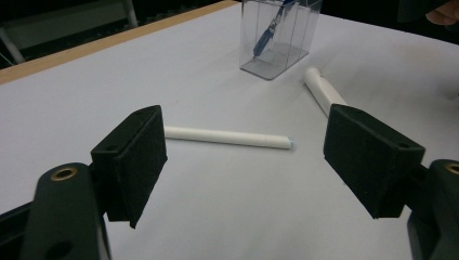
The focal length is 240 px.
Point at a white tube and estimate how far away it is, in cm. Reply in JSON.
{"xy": [327, 96], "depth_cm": 27.8}
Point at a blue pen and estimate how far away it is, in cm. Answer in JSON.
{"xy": [269, 34], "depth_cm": 30.0}
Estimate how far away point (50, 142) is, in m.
0.249
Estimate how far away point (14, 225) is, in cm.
6.4
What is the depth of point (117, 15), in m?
1.688
